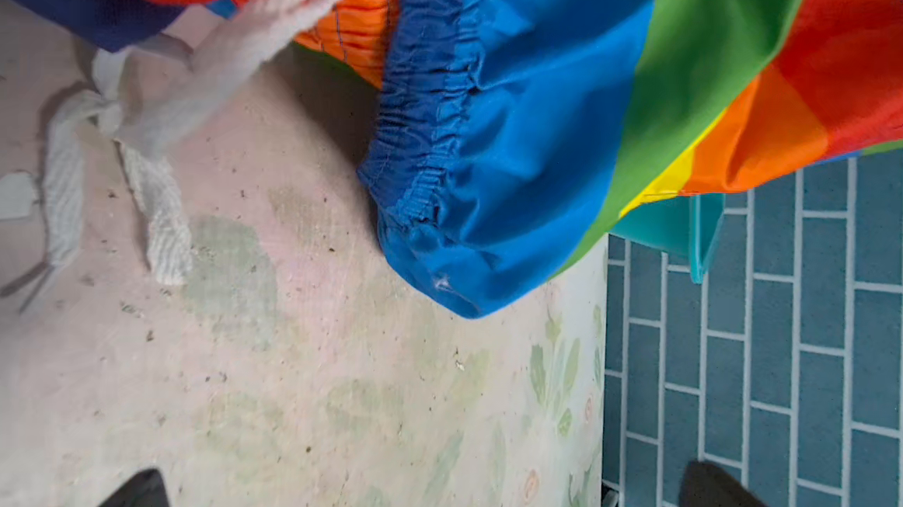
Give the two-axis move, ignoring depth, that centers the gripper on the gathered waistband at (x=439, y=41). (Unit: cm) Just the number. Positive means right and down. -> (+0.6, -5.5)
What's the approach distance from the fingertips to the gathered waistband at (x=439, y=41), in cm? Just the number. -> 8.3
